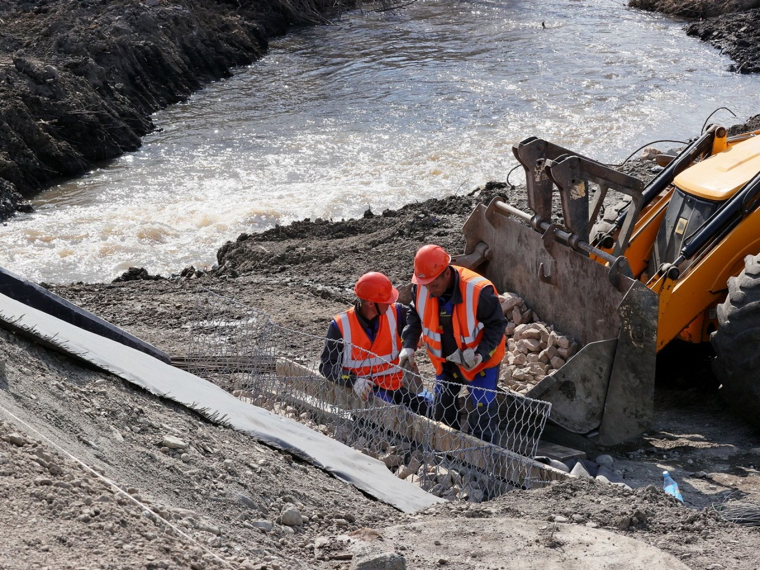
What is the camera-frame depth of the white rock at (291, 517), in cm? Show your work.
Edges: (279, 517), (302, 517)
Actual span across the line of sight ≈ 10.9 cm
Span in the image = 302 - 279 = 23 px
Focal length ≈ 1680 px
Depth = focal length × actual span / span in the image = 1680 × 10.9 / 23 = 796.2 cm
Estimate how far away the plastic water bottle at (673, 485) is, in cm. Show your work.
Edges: (666, 470), (679, 501)
Actual span across the line of sight ≈ 20.0 cm
Span in the image = √((679 - 666)² + (501 - 470)²) = 34 px
Depth = focal length × actual span / span in the image = 1680 × 20.0 / 34 = 988.2 cm
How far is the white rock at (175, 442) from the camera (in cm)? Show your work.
Edges: (162, 439), (186, 447)
Actual span across the line of sight ≈ 12.9 cm
Span in the image = √((186 - 162)² + (447 - 439)²) = 25 px
Depth = focal length × actual span / span in the image = 1680 × 12.9 / 25 = 866.9 cm
